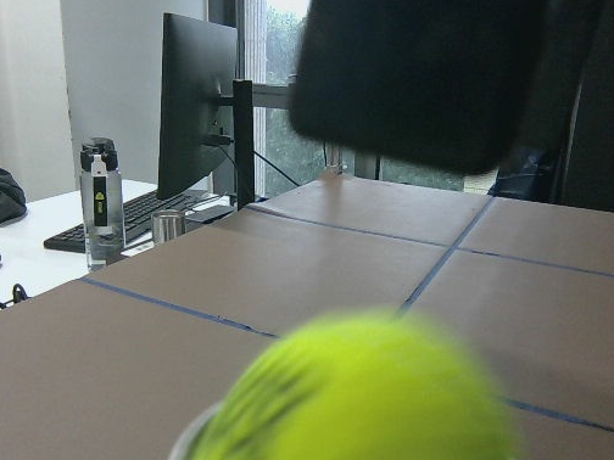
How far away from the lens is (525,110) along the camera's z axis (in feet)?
0.21

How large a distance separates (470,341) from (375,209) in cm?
53.7

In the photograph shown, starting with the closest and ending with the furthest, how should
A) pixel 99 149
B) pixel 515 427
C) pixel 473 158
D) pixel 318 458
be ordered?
pixel 473 158, pixel 318 458, pixel 515 427, pixel 99 149

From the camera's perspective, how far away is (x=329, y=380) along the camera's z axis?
15.1 cm

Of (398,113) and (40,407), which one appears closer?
(398,113)

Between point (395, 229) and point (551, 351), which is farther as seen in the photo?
point (395, 229)

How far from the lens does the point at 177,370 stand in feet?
1.76

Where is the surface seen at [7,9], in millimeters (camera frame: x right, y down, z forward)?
(-1184, -876, 2234)

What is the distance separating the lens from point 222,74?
1.22 meters

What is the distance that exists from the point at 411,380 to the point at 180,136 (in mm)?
944

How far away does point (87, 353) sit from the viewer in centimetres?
56.4

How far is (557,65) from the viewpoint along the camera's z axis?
0.424 feet

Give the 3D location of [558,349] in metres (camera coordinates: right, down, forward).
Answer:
(0.267, 0.127, 0.602)

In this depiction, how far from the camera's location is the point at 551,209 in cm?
117.2

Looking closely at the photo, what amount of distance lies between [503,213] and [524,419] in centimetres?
70.4

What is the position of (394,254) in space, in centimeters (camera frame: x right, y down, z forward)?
(13.3, 3.8, 86.9)

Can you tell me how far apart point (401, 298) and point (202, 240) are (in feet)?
1.16

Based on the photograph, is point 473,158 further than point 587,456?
No

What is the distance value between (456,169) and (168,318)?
23.98 inches

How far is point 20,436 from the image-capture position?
1.447ft

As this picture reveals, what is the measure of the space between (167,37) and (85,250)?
40.2 cm

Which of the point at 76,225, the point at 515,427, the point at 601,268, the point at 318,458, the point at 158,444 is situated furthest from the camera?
the point at 76,225

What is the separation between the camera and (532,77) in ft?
0.21
